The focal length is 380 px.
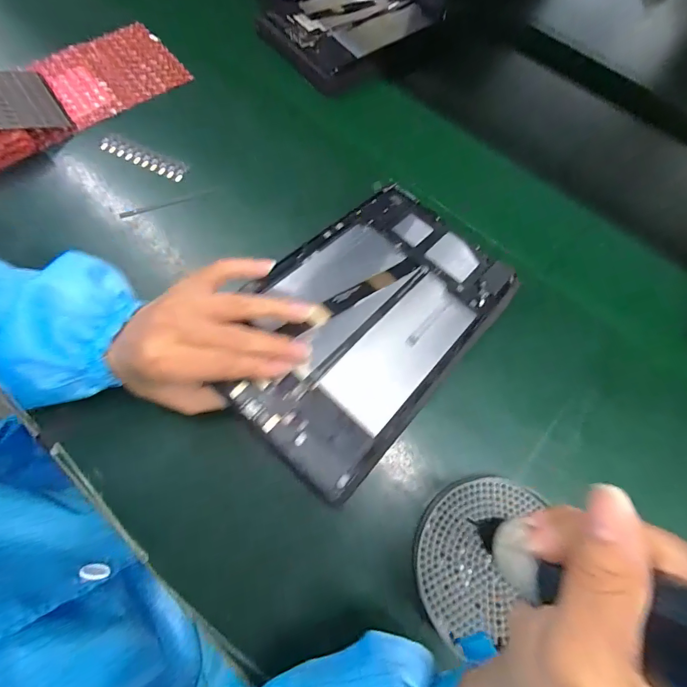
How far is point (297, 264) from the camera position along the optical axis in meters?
0.305

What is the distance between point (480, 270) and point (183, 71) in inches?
16.03

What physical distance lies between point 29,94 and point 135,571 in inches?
19.27

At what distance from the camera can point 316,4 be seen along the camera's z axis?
46.3 centimetres

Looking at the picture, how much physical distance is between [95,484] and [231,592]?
0.428 ft

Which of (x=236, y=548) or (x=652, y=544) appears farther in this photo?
(x=236, y=548)

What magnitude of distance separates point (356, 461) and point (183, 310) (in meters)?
0.144

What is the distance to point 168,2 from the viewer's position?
22.43 inches

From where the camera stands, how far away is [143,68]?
0.433 meters

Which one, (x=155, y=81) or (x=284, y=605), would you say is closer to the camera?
(x=284, y=605)

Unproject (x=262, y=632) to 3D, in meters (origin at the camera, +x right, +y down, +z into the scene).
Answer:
(-0.055, 0.202, 0.295)

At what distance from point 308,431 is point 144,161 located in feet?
1.107

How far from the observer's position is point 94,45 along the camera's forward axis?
445 millimetres

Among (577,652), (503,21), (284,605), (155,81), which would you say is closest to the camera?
(577,652)

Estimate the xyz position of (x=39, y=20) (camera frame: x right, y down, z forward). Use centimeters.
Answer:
(-48.3, -51.9, 60.7)

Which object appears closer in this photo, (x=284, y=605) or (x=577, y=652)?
(x=577, y=652)

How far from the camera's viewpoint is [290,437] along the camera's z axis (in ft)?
0.819

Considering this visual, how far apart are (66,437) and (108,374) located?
8.3 cm

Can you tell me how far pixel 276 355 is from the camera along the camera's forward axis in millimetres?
258

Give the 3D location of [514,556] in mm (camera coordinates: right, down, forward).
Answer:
(80, 97, 181)

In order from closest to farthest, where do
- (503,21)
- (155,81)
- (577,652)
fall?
(577,652), (155,81), (503,21)

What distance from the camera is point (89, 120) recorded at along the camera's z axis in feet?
1.373

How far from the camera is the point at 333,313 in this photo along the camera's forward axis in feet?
0.952
